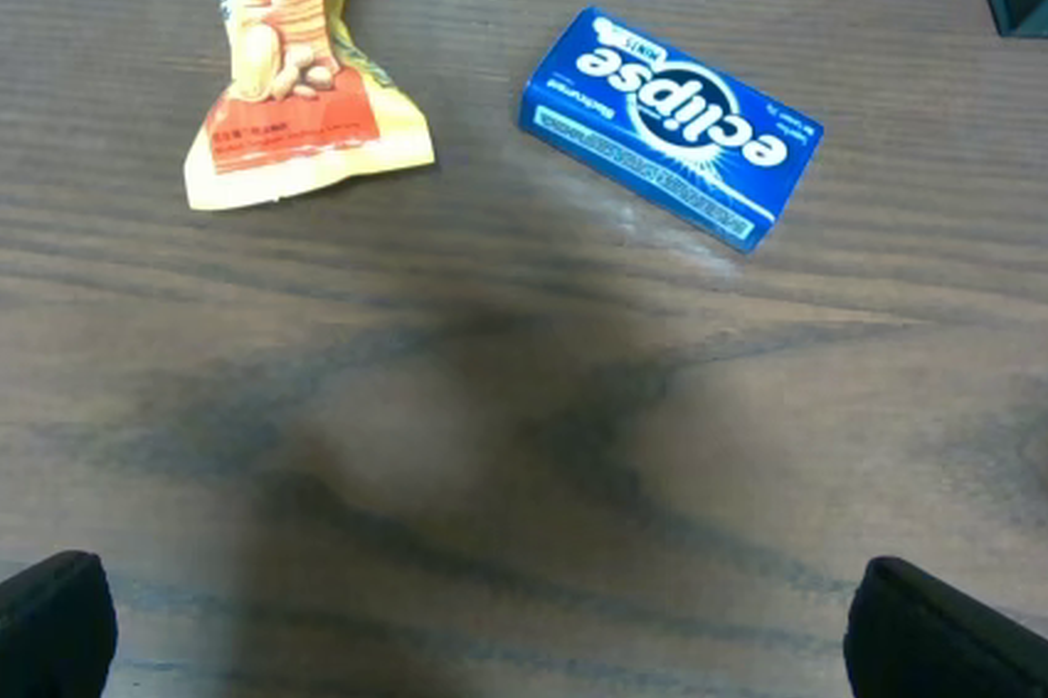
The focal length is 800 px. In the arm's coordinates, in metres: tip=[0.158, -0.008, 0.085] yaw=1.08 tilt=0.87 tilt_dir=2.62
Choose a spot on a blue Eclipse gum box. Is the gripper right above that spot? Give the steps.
Blue Eclipse gum box: at (642, 112)
Where the gripper would land: (449, 628)
Gap right in the image ≈ 0.048 m
Gap up in the image ≈ 0.129 m
Image right, in the arm's axes = (cos(yaw), sin(yaw)) = (cos(1.08), sin(1.08)) = (0.471, 0.882)
Image up, in the arm's axes = (-sin(yaw), cos(yaw)) = (-0.882, 0.471)
Move = gap right × image right + gap up × image up = 0.048 × (0.471, 0.882) + 0.129 × (-0.882, 0.471) = (-0.091, 0.103) m
New position = tip + move = (0.158, -0.008) + (-0.091, 0.103) = (0.067, 0.095) m
Distance to move = √((-0.091)² + 0.103²) = 0.137 m
Lined up (within 0.02 m)? 0.137 ≥ 0.02, so no
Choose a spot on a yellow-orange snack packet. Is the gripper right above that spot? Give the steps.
Yellow-orange snack packet: at (311, 124)
Where the gripper would land: (449, 628)
Gap right in the image ≈ -0.040 m
Gap up in the image ≈ 0.121 m
Image right, in the arm's axes = (cos(yaw), sin(yaw)) = (cos(1.08), sin(1.08)) = (0.471, 0.882)
Image up, in the arm's axes = (-sin(yaw), cos(yaw)) = (-0.882, 0.471)
Move = gap right × image right + gap up × image up = -0.040 × (0.471, 0.882) + 0.121 × (-0.882, 0.471) = (-0.126, 0.022) m
New position = tip + move = (0.158, -0.008) + (-0.126, 0.022) = (0.032, 0.014) m
Distance to move = √((-0.126)² + 0.022²) = 0.128 m
Lined up (within 0.02 m)? 0.128 ≥ 0.02, so no
